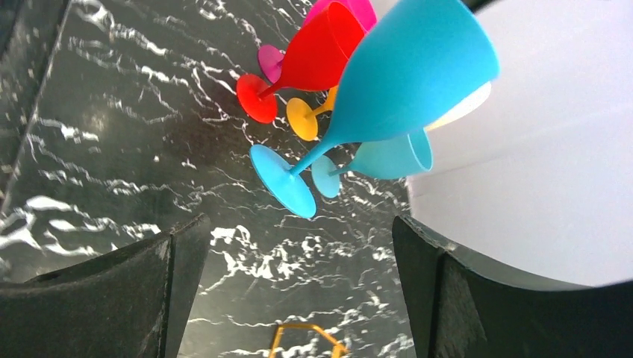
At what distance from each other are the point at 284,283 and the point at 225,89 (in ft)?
0.852

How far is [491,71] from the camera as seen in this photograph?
0.197 metres

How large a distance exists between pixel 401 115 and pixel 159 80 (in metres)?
0.273

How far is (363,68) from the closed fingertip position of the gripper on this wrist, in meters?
0.118

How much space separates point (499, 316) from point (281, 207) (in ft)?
1.257

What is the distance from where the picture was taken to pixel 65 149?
0.262 m

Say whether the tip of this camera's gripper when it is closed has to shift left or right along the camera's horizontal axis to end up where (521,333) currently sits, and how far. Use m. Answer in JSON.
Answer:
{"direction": "right", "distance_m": 0.046}

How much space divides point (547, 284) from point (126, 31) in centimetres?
40.6

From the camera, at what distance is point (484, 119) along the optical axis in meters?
0.747

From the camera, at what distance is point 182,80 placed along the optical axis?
0.371m

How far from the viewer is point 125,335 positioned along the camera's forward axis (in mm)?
82

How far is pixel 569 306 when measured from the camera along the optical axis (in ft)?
0.157

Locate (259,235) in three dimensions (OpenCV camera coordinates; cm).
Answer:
(-7.0, 6.4, 39.4)

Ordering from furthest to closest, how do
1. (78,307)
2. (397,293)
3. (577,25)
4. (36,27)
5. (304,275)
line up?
(577,25), (397,293), (304,275), (36,27), (78,307)

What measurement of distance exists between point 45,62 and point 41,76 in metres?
0.015

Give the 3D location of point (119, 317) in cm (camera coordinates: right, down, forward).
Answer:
(-4.9, 3.3, 7.9)

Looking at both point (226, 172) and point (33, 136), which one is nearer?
point (33, 136)

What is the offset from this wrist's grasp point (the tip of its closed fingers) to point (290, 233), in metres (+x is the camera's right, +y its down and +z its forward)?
(-0.029, 0.051, 0.287)

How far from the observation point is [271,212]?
42.1 centimetres

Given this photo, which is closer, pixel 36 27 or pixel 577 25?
pixel 36 27

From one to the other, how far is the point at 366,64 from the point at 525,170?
24.02 inches

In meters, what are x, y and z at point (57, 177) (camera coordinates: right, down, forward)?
(-0.204, -0.004, 0.252)

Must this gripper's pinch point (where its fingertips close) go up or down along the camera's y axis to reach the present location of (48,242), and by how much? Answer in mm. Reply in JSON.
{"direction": "down", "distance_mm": 27}

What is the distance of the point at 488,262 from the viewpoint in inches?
3.45

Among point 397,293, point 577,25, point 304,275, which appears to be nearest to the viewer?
point 304,275

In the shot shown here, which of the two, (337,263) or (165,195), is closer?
(165,195)

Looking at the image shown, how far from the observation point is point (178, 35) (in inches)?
15.16
